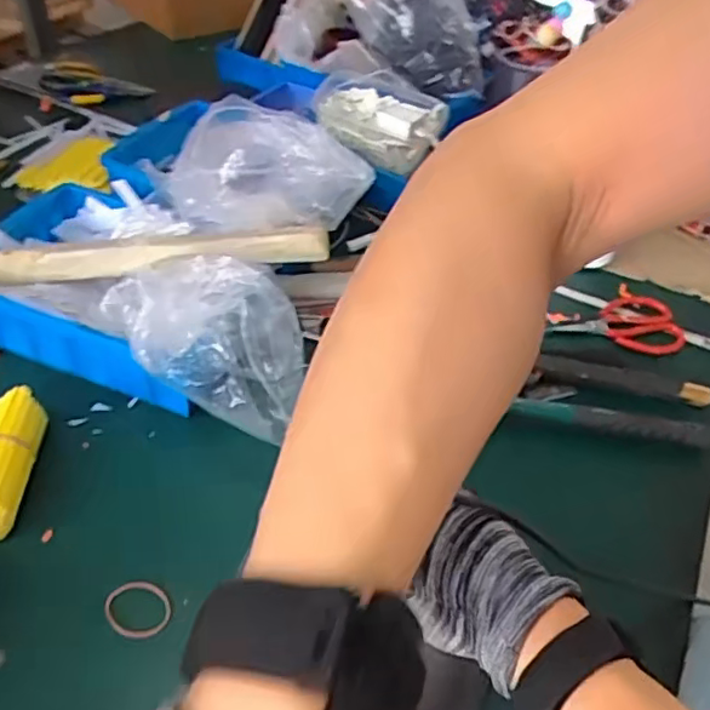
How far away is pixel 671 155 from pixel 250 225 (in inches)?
21.54

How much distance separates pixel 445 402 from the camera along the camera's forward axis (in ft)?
0.628

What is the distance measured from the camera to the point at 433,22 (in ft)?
3.019

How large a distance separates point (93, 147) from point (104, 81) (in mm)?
174

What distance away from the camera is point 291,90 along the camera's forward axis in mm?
960

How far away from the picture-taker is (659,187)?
211 millimetres

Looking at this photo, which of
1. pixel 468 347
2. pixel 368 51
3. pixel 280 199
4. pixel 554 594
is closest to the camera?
pixel 468 347

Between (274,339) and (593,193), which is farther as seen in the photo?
(274,339)

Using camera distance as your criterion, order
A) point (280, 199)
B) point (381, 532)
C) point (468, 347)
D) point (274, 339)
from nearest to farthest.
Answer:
point (381, 532)
point (468, 347)
point (274, 339)
point (280, 199)

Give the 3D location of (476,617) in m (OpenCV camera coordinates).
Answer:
(0.059, 0.127, 0.332)

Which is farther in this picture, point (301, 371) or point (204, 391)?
point (301, 371)

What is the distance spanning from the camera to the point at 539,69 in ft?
3.412

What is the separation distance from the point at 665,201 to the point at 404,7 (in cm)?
79.0

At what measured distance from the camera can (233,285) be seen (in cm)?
65.3

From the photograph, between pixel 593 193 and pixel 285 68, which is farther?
pixel 285 68

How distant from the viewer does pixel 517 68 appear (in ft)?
3.345

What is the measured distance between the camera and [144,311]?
0.581 metres

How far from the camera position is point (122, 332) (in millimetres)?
605

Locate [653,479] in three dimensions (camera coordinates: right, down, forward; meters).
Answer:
(0.296, 0.123, 0.680)

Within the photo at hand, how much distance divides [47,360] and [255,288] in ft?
0.705

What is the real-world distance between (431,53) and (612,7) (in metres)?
0.462

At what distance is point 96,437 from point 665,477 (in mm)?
548

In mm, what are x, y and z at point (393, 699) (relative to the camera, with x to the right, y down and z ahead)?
(9, 78, 155)
